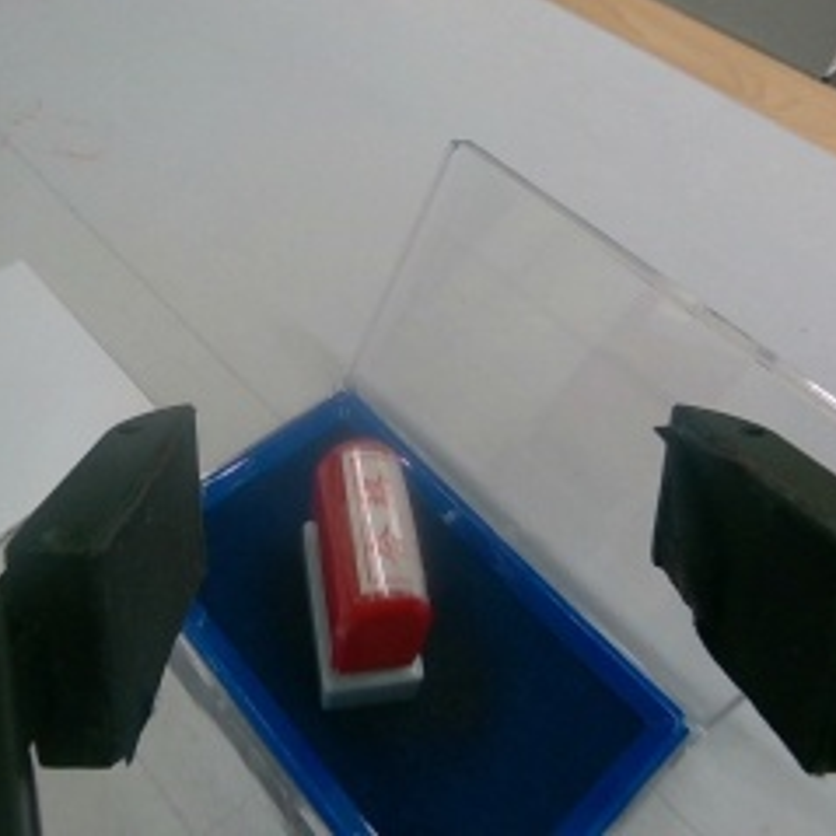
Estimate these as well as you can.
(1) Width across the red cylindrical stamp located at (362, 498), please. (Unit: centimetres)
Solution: 1.9 centimetres.
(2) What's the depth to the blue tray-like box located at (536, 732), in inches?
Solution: 7.2 inches.
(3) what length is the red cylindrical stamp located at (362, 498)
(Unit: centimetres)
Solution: 4.9 centimetres.
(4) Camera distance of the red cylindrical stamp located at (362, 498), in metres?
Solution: 0.158 metres.
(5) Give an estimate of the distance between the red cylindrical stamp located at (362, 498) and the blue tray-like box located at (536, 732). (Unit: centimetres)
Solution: 7.7 centimetres.
